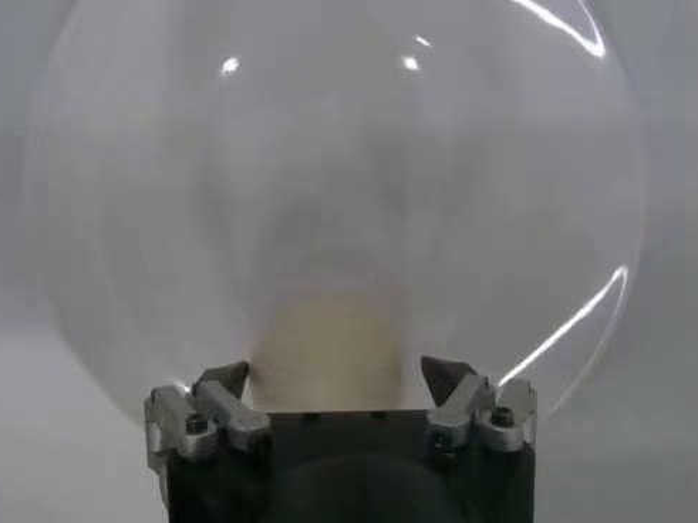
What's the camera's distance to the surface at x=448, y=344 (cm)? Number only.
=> 26.1
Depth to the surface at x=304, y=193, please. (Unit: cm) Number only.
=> 25.6
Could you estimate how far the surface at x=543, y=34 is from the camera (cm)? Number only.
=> 25.7
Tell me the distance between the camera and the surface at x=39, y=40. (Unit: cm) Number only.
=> 24.9
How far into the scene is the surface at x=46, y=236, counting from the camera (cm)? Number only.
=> 23.0
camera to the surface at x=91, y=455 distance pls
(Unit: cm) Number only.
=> 24.4
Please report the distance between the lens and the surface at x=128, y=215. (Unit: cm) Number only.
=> 24.1
